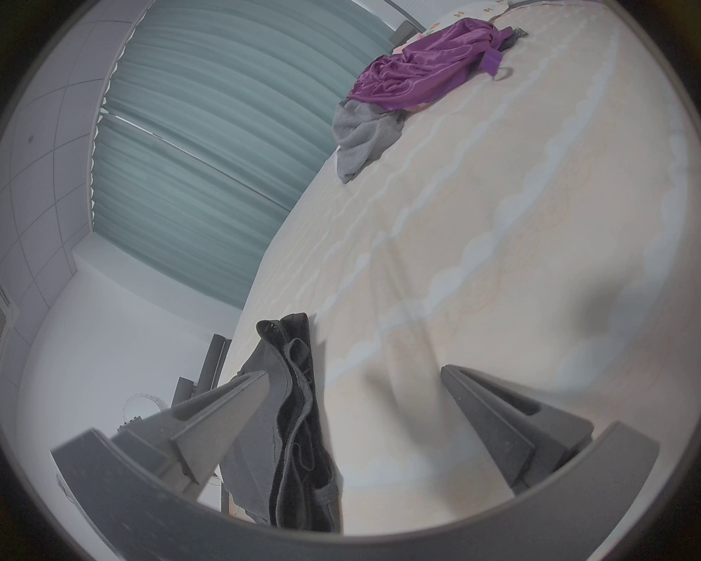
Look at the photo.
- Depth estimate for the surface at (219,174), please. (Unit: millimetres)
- Maybe 1275 mm.
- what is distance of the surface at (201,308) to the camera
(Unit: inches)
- I'd estimate 79.2 in.
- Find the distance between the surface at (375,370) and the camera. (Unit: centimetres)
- Roughly 11.0 cm from the viewpoint.
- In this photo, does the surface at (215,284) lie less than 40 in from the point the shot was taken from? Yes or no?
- no
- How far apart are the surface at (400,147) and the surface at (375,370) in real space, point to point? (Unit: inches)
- roughly 10.9 in
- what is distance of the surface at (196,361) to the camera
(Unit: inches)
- I'd estimate 68.2 in.
